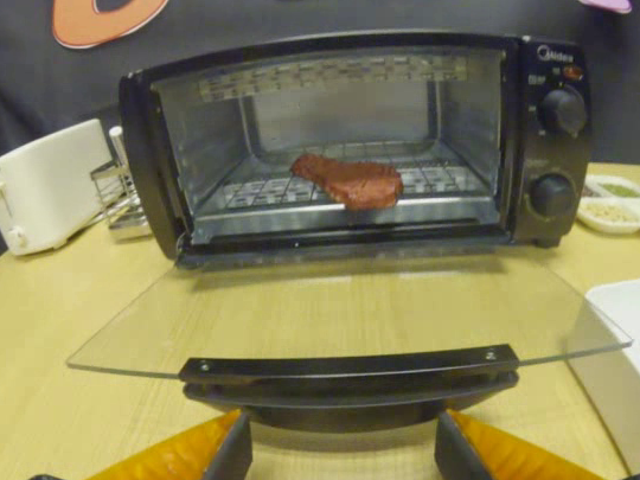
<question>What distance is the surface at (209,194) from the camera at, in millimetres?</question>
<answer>340</answer>
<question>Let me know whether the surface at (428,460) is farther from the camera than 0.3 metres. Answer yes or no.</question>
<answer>No.</answer>
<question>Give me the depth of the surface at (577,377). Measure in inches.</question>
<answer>6.5</answer>
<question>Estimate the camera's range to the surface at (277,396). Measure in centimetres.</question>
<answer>13.2</answer>
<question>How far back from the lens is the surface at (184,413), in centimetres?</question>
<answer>18.2</answer>
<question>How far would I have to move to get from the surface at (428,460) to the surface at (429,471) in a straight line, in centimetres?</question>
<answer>0.6</answer>
